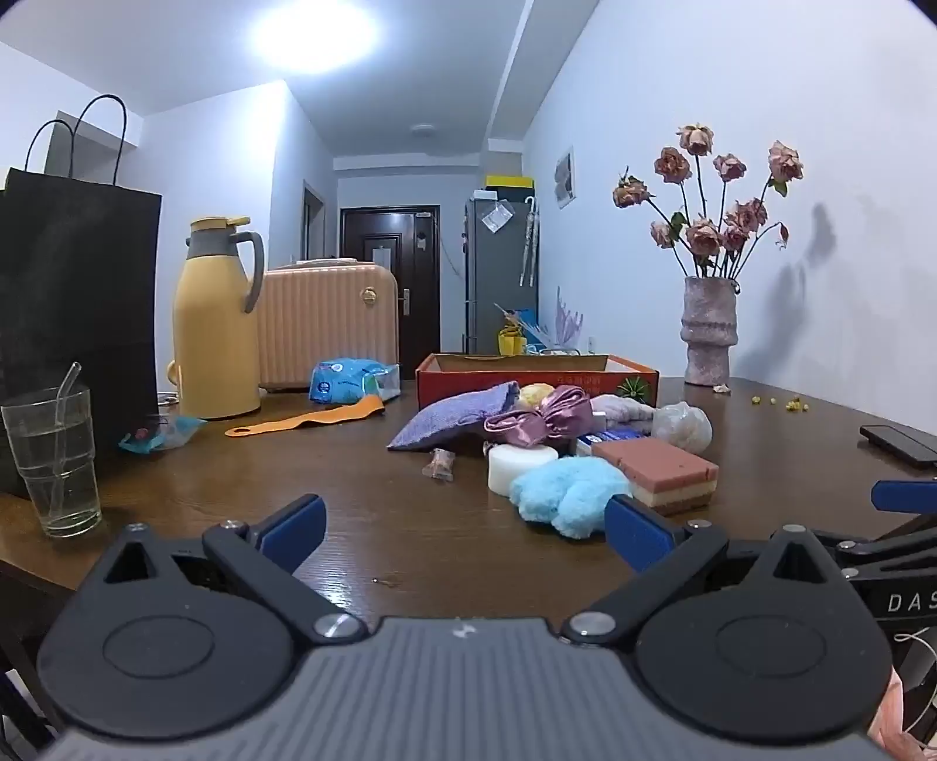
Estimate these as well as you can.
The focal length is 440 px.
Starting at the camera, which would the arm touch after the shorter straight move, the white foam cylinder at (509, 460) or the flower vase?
The white foam cylinder.

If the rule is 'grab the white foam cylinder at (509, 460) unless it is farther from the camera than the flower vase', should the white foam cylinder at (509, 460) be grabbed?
Yes.

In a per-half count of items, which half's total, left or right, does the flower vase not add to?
Left.

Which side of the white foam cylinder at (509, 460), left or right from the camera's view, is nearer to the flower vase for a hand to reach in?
Right.

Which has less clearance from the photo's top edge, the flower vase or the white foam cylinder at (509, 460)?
The flower vase.

